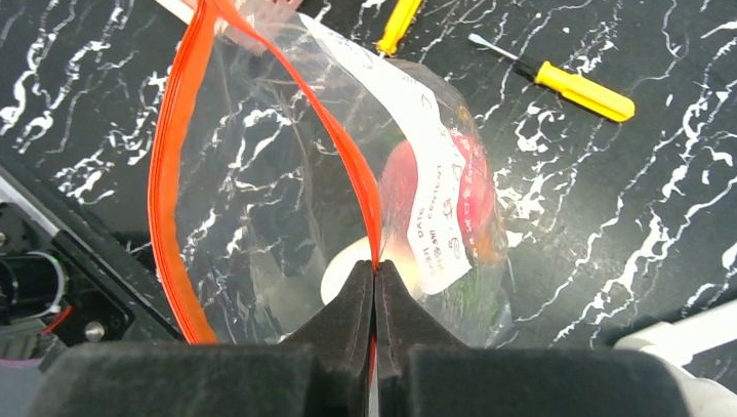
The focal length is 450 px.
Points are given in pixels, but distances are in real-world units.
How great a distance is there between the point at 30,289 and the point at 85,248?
0.209 feet

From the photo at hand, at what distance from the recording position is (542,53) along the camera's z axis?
379 millimetres

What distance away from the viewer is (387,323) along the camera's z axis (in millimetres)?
92

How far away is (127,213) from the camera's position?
45.3cm

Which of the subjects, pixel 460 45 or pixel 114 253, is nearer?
pixel 460 45

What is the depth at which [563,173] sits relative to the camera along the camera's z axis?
37.2 cm

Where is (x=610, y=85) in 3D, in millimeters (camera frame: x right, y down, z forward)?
(204, -103, 367)

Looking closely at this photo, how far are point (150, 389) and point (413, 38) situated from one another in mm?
410

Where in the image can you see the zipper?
[165, 169]

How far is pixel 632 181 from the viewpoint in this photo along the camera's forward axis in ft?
1.183

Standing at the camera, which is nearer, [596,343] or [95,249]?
[596,343]

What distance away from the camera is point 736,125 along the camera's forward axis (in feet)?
1.139

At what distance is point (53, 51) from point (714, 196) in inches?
25.53

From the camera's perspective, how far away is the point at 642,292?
35.5 cm

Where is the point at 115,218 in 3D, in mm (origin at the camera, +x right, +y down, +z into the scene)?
(-257, 11, 456)

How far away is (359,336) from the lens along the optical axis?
8.5 cm

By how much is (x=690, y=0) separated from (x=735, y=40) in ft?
0.158

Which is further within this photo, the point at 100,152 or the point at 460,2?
the point at 100,152
